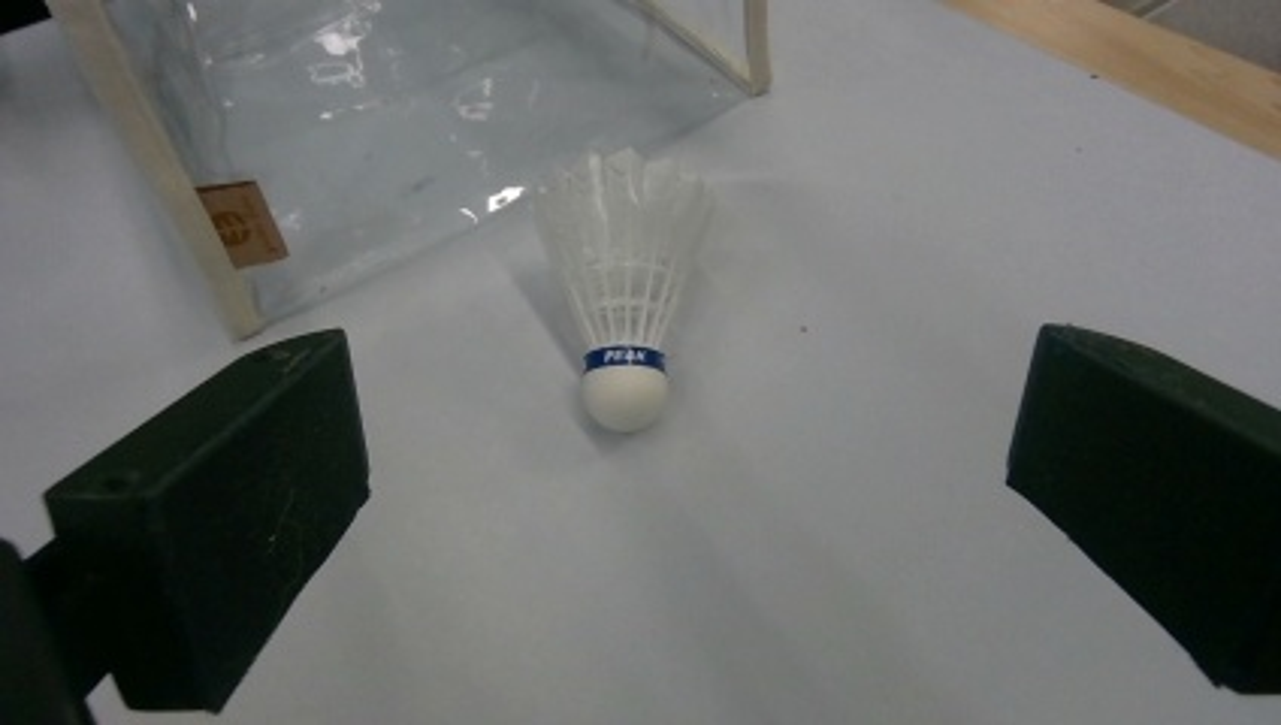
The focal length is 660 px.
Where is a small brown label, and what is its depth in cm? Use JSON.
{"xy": [237, 209], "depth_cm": 21.0}
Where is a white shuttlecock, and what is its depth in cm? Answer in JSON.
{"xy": [620, 206], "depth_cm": 20.0}
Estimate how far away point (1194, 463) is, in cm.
6.6
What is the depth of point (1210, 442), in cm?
6.5
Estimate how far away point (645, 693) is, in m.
0.17
